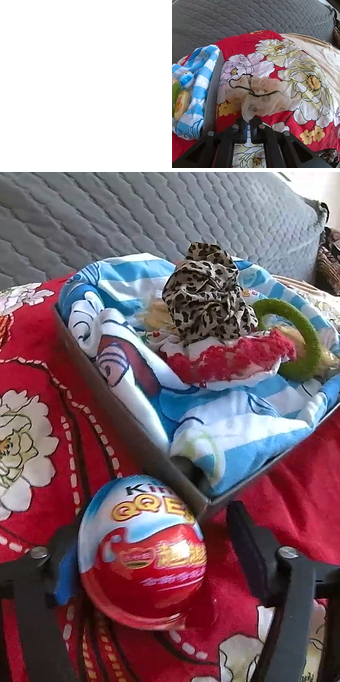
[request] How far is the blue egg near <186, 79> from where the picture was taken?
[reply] 14.8 cm
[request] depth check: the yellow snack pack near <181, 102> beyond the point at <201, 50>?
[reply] No
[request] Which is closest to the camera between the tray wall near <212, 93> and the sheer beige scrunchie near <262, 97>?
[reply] The sheer beige scrunchie
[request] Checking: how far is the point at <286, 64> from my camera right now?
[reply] 18.0 cm
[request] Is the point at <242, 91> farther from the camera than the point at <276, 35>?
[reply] No
